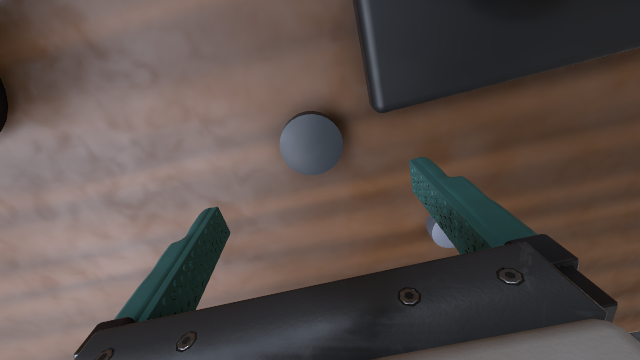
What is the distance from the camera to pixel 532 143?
23.4 centimetres

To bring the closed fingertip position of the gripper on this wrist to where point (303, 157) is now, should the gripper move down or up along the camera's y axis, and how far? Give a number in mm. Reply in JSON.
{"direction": "up", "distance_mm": 29}

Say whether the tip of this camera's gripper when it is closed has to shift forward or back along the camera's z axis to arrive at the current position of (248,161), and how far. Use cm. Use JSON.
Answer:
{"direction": "forward", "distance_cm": 8.1}

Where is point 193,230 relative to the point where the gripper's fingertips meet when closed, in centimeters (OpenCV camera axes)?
(-6.1, 1.5, -2.0)

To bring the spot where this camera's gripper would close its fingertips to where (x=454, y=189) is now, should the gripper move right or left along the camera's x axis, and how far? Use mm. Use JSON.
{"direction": "right", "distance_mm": 58}

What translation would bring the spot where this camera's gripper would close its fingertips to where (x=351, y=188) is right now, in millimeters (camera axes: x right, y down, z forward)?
(33, -3, 95)

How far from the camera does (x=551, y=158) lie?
0.241 m

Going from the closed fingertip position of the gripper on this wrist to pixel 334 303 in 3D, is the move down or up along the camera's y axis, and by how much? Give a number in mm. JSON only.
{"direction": "down", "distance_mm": 17}

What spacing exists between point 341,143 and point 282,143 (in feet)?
0.157

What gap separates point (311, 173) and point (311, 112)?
0.166 feet

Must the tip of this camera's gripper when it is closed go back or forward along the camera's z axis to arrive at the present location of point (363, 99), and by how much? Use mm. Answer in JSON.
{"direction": "forward", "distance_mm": 61}

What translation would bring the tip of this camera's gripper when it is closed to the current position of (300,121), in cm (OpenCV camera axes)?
(-1.2, -5.6, 5.1)

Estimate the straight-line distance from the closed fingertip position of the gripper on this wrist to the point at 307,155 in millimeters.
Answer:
69

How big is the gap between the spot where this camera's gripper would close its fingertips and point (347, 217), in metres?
0.117

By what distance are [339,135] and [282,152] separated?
4.9 cm

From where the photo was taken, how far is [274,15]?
18.6cm

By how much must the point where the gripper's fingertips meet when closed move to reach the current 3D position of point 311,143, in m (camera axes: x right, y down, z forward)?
(-0.004, -0.040, 0.057)

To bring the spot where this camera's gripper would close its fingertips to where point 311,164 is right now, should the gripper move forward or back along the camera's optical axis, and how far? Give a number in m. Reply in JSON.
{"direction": "forward", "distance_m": 0.064}

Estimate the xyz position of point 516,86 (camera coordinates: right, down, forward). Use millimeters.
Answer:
(160, -76, 213)

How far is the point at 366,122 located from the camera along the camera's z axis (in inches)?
8.72
